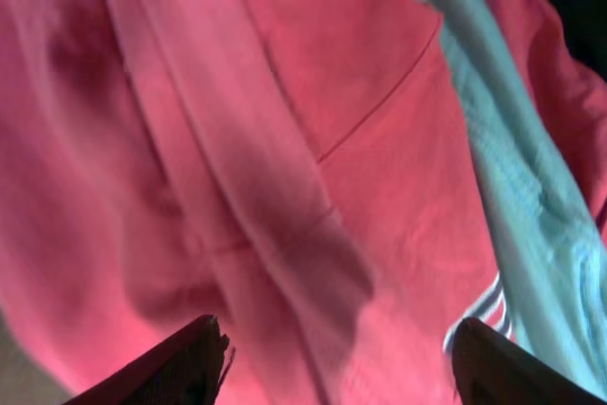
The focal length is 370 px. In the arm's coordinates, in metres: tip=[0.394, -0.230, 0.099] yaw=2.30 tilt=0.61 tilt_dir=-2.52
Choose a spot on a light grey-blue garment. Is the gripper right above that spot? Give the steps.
Light grey-blue garment: pixel (567, 285)
Where the gripper would land: (328, 315)
Offset right in the picture: about 0.096 m
Offset up in the picture: about 0.012 m
Picture right, in the arm's axes = (cos(yaw), sin(yaw)) = (cos(2.30), sin(2.30)) = (-0.666, 0.746)
Picture up, in the arm's axes = (-sin(yaw), cos(yaw)) = (-0.746, -0.666)
Move = offset right * picture right + offset up * picture up = 0.096 * (-0.666, 0.746) + 0.012 * (-0.746, -0.666) = (-0.073, 0.064) m
Target = tip + move = (0.394, -0.230) + (-0.073, 0.064) = (0.321, -0.166) m
Length of the move = sqrt((-0.073)^2 + 0.064^2) = 0.097 m
Lined up (within 0.02 m)? 0.097 >= 0.02, so no
